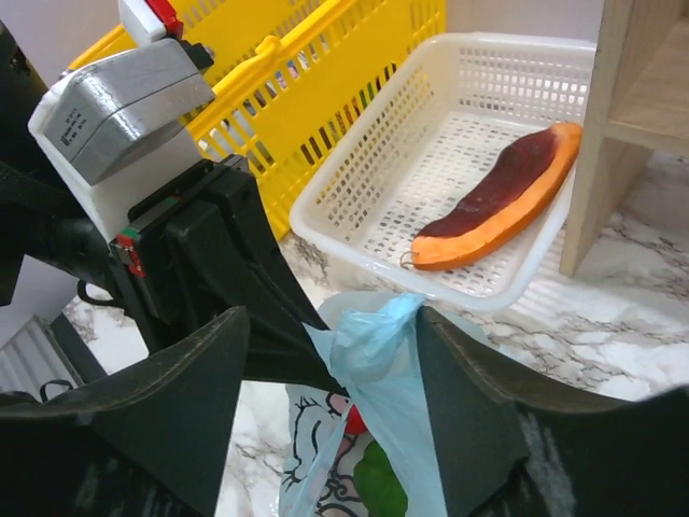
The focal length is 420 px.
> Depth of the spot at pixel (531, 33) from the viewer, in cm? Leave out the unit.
55.6
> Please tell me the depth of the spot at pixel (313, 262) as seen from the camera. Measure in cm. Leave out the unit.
56.6
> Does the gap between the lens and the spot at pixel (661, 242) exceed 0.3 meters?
yes
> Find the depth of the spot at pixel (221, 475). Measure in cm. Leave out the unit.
11.2
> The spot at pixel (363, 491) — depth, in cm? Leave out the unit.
38.8
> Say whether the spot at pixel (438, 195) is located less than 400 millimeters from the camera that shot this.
no
